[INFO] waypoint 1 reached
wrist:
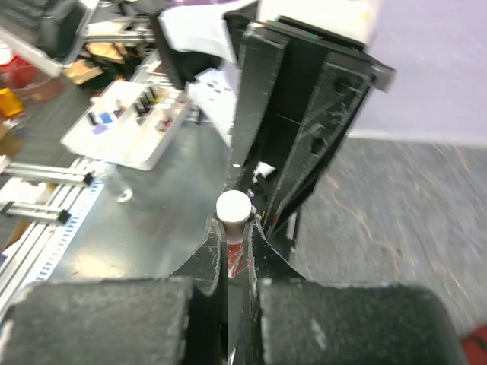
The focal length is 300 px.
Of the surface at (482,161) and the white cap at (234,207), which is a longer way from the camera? the surface at (482,161)
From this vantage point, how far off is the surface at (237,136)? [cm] 16.6 centimetres
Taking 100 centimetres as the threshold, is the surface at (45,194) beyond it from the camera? nope
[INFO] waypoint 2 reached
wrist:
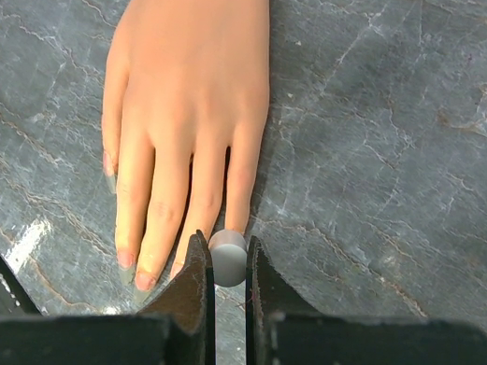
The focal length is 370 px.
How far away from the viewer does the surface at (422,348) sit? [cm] 3.3 centimetres
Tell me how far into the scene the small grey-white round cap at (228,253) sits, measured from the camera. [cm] 12.6 centimetres
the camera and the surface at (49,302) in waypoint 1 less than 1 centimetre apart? nope
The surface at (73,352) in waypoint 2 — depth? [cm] 3.2 centimetres
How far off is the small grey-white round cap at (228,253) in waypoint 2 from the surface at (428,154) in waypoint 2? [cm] 10.1 centimetres
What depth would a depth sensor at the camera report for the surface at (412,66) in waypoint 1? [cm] 61.0 centimetres
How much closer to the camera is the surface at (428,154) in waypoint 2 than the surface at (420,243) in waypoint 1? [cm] 37.9 centimetres
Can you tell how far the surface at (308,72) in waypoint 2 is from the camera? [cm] 18.0 centimetres
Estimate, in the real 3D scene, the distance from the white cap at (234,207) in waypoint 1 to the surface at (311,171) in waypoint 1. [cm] 5.2 centimetres
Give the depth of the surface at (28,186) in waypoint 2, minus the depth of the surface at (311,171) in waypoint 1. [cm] 7.0 centimetres
